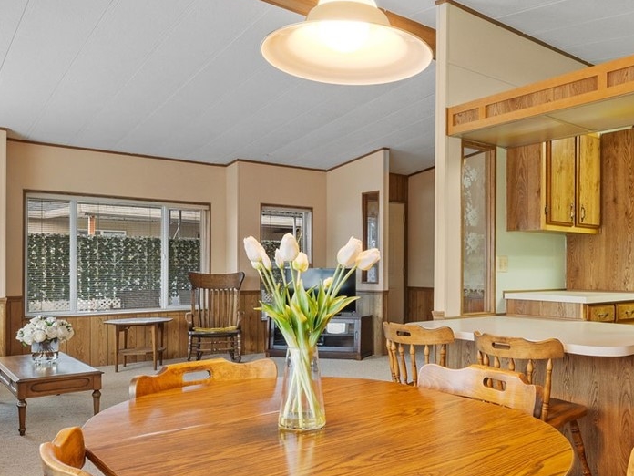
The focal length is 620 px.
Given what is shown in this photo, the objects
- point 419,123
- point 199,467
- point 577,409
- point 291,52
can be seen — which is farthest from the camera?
point 419,123

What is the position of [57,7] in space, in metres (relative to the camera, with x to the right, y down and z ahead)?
(-1.59, -1.44, 4.28)

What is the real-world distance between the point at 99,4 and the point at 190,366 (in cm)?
286

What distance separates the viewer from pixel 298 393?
1.59m

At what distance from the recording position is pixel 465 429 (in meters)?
1.54

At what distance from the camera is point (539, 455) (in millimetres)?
1290

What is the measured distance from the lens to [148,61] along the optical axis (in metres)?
5.12

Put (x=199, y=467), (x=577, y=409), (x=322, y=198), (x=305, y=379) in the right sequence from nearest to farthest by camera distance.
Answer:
(x=199, y=467), (x=305, y=379), (x=577, y=409), (x=322, y=198)

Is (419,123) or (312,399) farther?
(419,123)

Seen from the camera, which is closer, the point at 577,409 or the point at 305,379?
the point at 305,379

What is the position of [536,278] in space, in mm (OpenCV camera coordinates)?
(1655, 311, 4394)

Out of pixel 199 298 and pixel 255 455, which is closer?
pixel 255 455

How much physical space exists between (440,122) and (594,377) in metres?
1.87

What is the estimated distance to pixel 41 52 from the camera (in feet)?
16.3

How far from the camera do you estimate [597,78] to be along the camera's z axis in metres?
3.11

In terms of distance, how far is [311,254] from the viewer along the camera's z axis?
830 centimetres

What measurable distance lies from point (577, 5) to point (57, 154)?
5624 millimetres

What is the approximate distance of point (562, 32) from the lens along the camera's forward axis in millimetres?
4223

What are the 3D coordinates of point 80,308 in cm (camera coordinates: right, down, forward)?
(-256, 82, 727)

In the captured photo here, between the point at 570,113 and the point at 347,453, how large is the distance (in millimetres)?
2752

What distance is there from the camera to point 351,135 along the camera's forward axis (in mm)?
7082

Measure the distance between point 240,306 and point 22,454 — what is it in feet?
12.8

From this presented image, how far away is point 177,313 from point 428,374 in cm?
582
